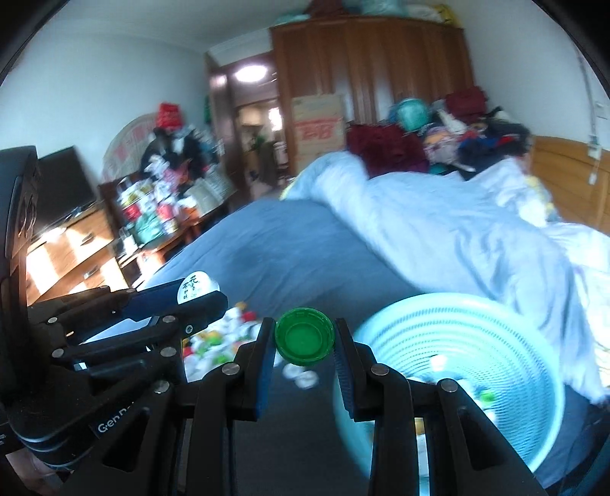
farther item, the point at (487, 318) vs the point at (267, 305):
the point at (267, 305)
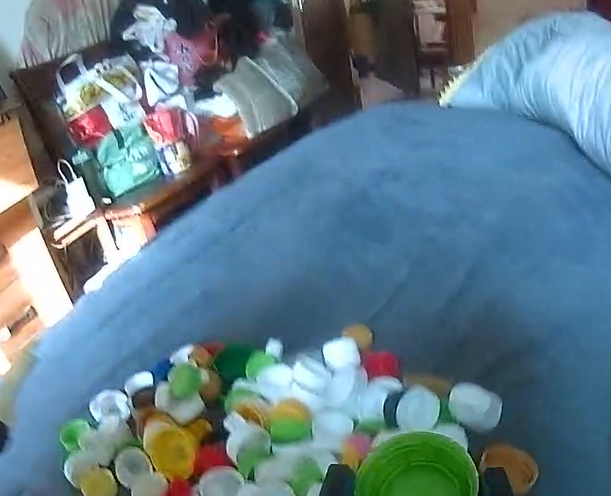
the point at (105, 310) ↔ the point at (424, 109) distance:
973 millimetres
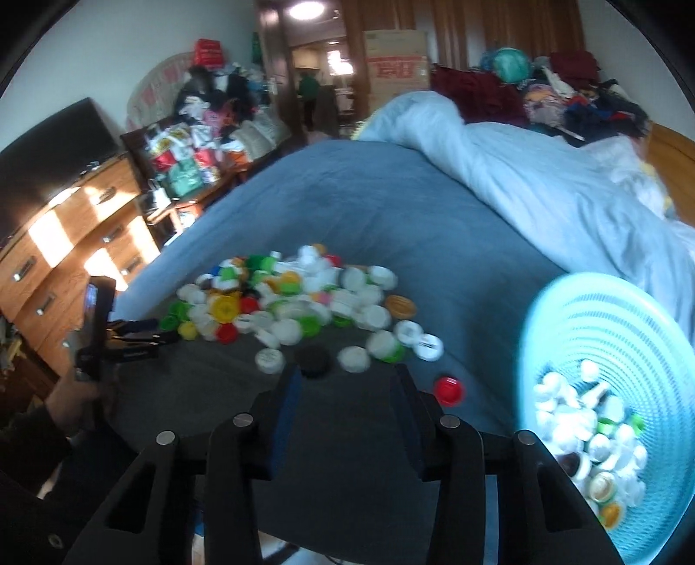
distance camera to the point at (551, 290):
214 millimetres
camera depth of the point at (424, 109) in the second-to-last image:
1273 millimetres
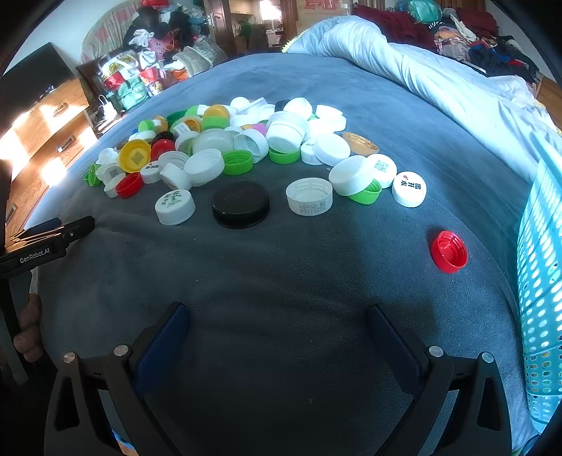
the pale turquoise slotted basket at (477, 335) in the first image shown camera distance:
333 millimetres
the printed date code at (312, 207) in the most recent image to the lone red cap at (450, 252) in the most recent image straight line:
109 millimetres
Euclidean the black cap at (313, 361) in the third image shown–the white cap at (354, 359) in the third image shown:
47 millimetres
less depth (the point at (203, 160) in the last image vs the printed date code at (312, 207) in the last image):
the printed date code at (312, 207) in the last image
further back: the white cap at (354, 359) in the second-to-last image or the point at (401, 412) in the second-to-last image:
the white cap at (354, 359) in the second-to-last image
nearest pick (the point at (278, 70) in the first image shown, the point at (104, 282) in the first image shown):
the point at (104, 282) in the first image shown
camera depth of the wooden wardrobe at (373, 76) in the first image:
1533 millimetres
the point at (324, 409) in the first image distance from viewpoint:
318 millimetres
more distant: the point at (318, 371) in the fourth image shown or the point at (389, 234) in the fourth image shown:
the point at (389, 234) in the fourth image shown
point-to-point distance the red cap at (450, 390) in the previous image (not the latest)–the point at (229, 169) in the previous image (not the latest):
1686 millimetres
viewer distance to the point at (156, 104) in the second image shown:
1600 millimetres
